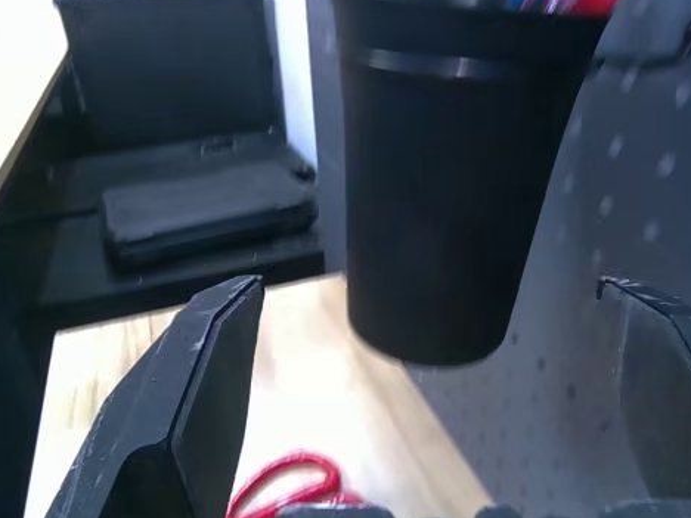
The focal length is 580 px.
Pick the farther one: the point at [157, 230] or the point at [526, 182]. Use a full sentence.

Checking the point at [157, 230] against the point at [526, 182], the farther from the camera turns out to be the point at [157, 230].

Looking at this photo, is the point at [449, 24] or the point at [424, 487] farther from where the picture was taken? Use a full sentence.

Between the point at [424, 487] and the point at [449, 24], the one that lies farther from the camera is the point at [424, 487].

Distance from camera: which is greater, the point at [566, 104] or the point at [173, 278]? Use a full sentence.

Checking the point at [566, 104] against the point at [173, 278], the farther from the camera turns out to be the point at [173, 278].

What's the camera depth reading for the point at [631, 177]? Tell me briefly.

The depth of the point at [631, 177] is 8.3 in.

